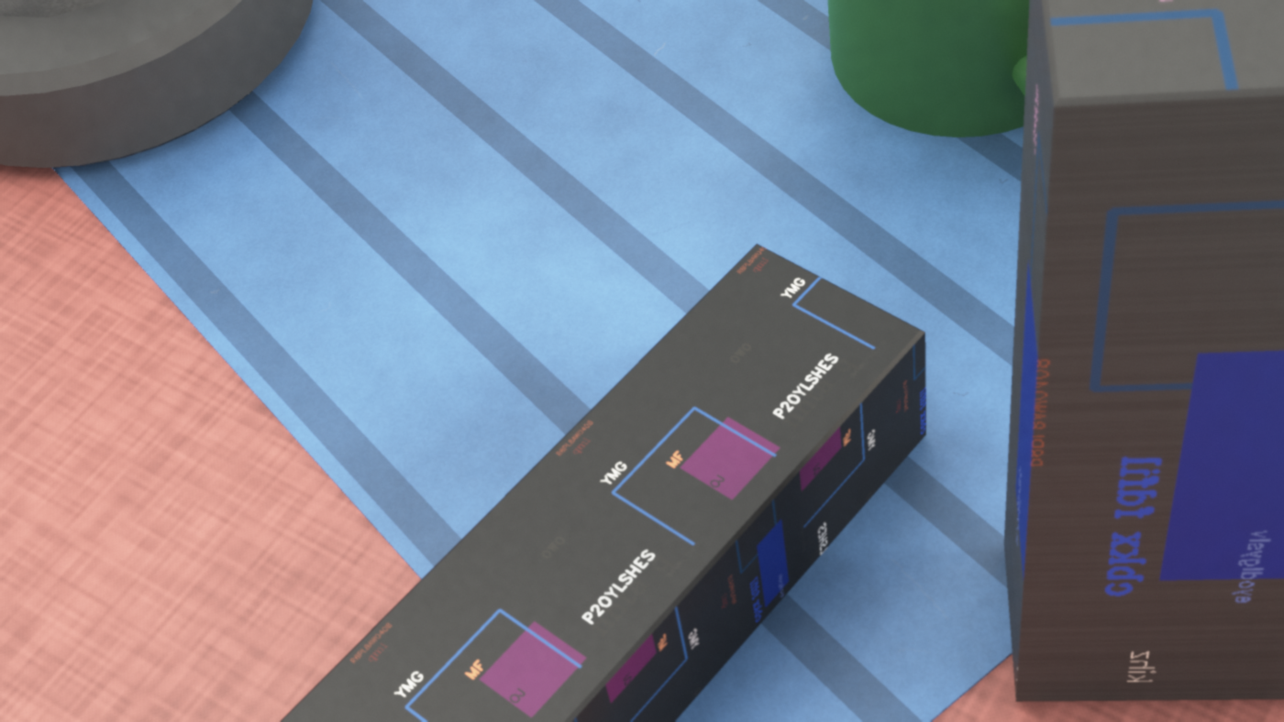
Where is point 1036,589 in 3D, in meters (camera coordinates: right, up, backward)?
(0.073, -0.043, -0.348)

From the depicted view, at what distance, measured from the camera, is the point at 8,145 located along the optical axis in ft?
1.674

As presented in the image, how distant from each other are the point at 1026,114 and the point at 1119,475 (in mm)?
64

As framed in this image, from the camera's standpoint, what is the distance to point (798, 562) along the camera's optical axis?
1.317ft

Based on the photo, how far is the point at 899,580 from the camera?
1.326 feet

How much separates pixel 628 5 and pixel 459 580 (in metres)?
0.220

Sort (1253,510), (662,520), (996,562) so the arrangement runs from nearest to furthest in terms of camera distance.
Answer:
(1253,510), (662,520), (996,562)

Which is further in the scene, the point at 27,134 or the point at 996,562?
the point at 27,134

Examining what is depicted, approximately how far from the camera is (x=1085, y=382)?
0.299 m

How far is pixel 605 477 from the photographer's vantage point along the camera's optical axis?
38.3 centimetres

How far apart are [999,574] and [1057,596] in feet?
0.171

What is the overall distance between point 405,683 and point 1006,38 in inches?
8.62

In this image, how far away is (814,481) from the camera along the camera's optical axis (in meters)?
0.388

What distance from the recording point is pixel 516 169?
19.59 inches

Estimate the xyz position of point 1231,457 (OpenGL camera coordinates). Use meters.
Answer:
(0.098, -0.016, -0.313)

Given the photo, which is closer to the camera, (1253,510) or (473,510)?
(1253,510)

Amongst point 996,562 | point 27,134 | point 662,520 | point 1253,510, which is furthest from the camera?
point 27,134

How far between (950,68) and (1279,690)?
17.5 centimetres

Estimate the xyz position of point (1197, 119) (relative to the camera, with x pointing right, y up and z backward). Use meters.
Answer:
(0.075, 0.033, -0.254)

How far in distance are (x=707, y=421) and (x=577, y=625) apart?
0.054 meters

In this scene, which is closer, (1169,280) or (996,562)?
(1169,280)

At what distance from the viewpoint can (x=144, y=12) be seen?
50.3cm

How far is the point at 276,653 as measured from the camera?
41.3cm
